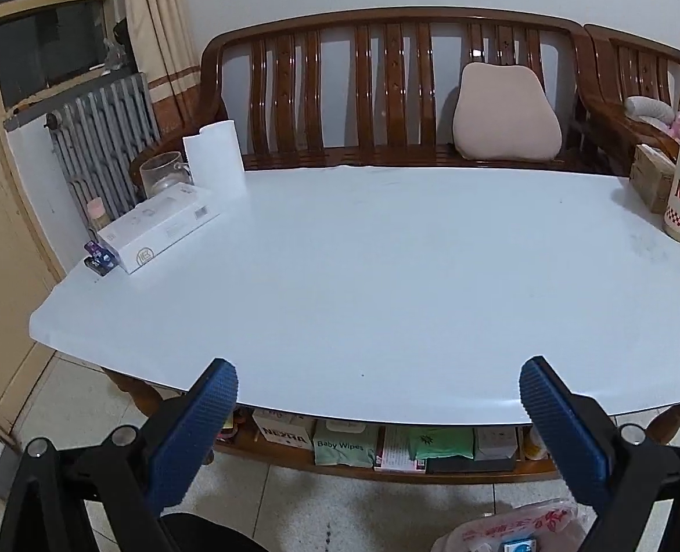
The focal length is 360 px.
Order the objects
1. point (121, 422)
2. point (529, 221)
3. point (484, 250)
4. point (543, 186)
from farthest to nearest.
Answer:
point (121, 422) > point (543, 186) > point (529, 221) > point (484, 250)

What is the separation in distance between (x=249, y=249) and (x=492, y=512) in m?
0.677

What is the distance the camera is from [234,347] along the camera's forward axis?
13.24 inches

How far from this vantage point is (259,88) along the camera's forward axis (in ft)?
4.505

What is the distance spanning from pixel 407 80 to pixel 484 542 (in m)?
1.479

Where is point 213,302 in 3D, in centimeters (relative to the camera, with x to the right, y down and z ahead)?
(-14.4, 3.1, 38.9)

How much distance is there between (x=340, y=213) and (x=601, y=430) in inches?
18.51

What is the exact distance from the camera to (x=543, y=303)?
319mm

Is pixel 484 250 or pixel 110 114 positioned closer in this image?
pixel 484 250

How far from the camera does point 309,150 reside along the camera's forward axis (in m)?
1.427

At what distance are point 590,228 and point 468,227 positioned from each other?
0.593 feet

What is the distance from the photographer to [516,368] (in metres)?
0.270

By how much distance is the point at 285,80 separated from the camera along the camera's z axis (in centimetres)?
134.1

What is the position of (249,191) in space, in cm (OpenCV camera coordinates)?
(-16.5, -14.9, 61.5)

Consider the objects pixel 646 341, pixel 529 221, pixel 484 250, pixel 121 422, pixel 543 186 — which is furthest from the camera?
pixel 121 422

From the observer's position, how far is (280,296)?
1.261 feet

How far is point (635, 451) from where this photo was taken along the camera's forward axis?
0.051 metres

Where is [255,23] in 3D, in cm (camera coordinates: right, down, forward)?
(-40.7, -109.7, 125.1)

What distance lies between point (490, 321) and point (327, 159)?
114.8cm

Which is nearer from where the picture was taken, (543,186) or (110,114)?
(543,186)

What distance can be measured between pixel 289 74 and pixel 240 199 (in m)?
1.027

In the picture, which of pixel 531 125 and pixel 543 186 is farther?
pixel 531 125

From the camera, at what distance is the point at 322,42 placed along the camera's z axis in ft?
4.155
